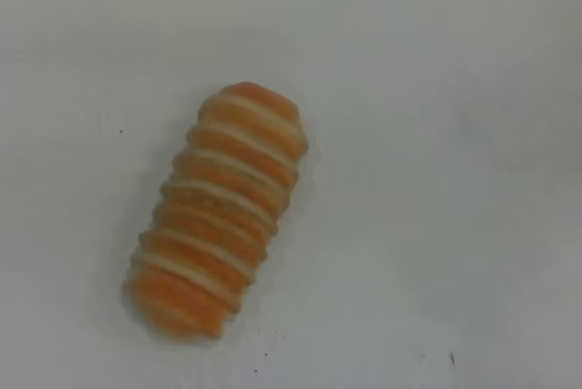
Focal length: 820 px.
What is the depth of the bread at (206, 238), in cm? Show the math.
Real size ~ 14.7 cm
Endpoints: (165, 333), (270, 91)
Size in pixels = sqrt((270 - 165)**2 + (333 - 91)**2) = 264 px
Distance from the camera = focal length * real size / size in pixels = 820 * 14.7 / 264 = 45.7 cm
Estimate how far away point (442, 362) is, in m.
0.452
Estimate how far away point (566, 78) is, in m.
0.534
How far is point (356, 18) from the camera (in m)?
0.520
